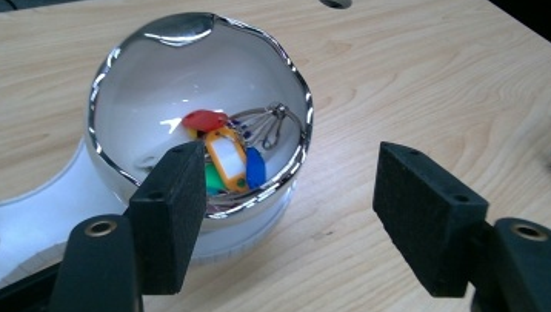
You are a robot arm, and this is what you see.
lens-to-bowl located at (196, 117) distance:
24.3 cm
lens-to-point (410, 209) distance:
8.6 cm
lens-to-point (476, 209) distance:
7.1 cm
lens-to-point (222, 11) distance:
39.1 cm
